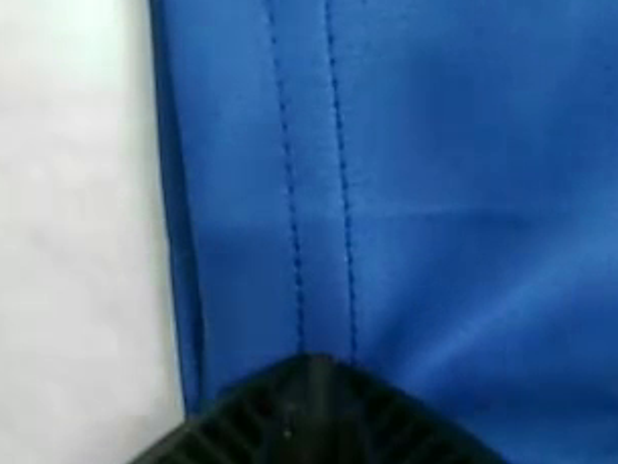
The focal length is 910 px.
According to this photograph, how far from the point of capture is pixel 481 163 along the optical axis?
116 millimetres

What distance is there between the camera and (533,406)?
0.119 m

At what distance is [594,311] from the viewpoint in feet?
0.379

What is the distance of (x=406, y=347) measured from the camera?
4.70 inches

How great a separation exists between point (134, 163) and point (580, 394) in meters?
0.067

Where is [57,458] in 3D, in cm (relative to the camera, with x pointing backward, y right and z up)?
(-13.4, -3.6, -3.3)

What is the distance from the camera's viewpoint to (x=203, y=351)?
0.413 ft

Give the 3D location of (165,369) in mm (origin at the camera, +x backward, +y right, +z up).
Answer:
(-130, -20, -19)

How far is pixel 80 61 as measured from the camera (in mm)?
125

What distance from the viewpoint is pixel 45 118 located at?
0.417 feet

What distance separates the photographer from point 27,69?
0.127m

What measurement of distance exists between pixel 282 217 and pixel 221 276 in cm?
1.2

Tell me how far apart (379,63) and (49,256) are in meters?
0.053

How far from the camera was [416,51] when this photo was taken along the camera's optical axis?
0.381 feet

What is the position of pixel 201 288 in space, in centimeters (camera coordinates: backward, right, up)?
(-12.3, -1.4, -0.8)

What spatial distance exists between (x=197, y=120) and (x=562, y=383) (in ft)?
0.193

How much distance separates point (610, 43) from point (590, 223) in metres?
0.022
